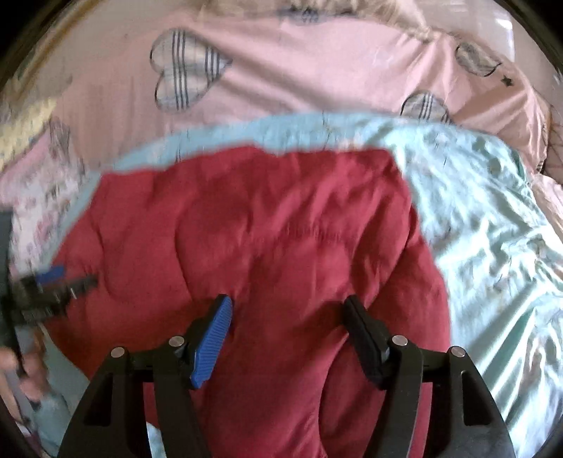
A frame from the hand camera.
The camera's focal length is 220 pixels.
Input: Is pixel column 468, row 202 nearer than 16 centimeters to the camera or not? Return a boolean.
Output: false
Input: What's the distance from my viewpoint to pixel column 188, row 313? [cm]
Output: It's roughly 11.9 centimeters from the lens.
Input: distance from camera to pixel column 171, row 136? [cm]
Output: It's 43.9 centimeters away.
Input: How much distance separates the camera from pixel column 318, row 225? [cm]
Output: Depth: 14.4 centimeters.
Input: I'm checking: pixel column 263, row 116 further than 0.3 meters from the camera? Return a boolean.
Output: true
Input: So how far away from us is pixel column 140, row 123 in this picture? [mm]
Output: It's about 395 millimeters away.
